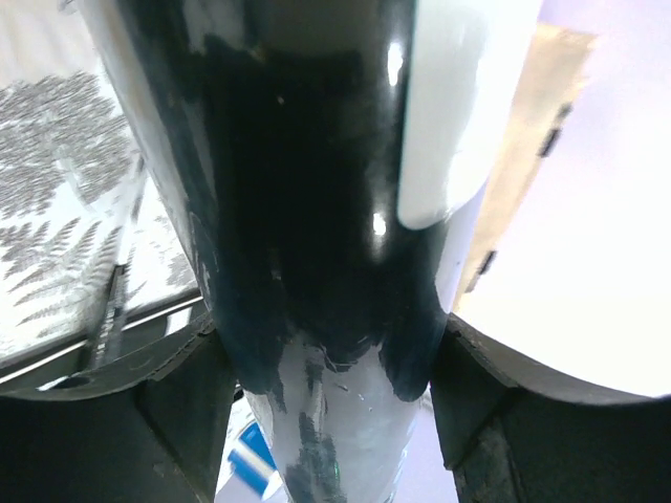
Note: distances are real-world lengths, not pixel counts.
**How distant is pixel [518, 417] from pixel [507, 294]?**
74.0 centimetres

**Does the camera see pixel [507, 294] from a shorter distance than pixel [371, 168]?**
No

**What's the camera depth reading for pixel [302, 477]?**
13.9 centimetres

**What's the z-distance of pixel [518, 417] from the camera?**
7.0 centimetres

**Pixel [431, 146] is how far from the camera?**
6.5 centimetres

